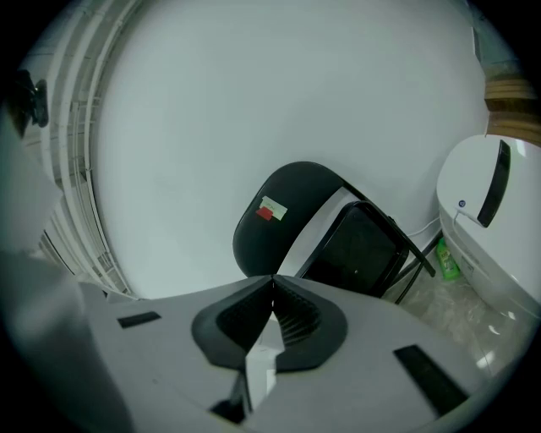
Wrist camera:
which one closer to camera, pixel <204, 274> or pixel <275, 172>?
pixel <275, 172>

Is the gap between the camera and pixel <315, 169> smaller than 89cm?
Yes.

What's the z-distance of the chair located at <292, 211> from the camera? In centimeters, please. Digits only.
39.2

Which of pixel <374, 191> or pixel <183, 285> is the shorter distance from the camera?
pixel <374, 191>

